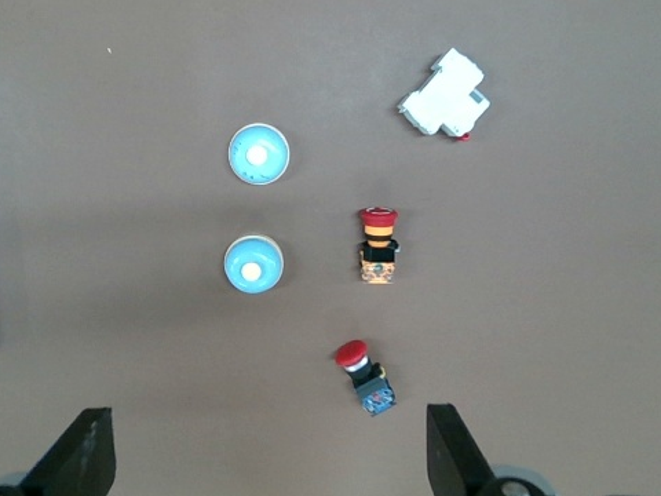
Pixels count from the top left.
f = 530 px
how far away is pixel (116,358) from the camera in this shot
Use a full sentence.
From the look of it, pixel (116,358) is 23.6 inches from the camera.
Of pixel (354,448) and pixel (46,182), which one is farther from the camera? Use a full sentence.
Of pixel (46,182) and pixel (354,448), the more remote from the camera is pixel (354,448).
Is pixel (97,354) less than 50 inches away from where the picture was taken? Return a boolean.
True
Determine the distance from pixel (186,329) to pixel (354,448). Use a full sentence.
The actual distance between pixel (186,329) and pixel (354,448) is close to 9.4 inches.
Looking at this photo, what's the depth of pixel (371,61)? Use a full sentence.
The estimated depth of pixel (371,61) from the camera is 21.3 inches.
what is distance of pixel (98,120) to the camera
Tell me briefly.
Pixel (98,120) is at a depth of 21.3 inches.
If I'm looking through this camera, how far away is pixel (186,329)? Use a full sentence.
Seen from the camera, pixel (186,329) lies at a depth of 23.4 inches.
